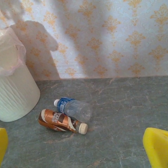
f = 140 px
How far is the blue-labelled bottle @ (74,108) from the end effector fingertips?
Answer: Estimated at 13.5 in.
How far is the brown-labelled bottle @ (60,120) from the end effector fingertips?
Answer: Estimated at 13.8 in.
